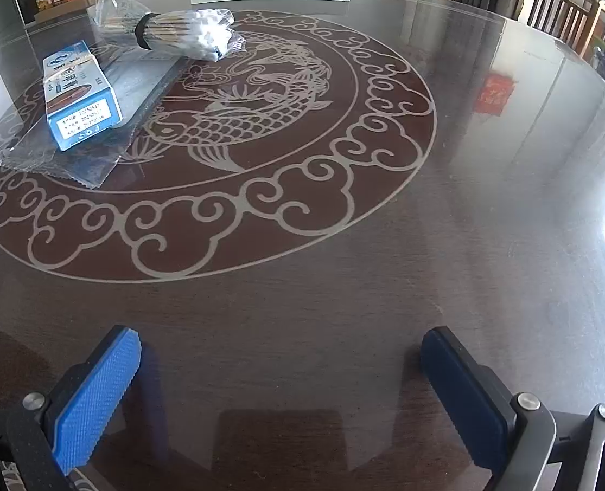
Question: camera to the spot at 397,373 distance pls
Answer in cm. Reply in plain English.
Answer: I'd say 11.1cm.

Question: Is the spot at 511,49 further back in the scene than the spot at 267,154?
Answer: yes

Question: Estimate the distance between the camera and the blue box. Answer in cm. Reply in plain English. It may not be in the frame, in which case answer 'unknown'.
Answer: 13.8cm, roughly.

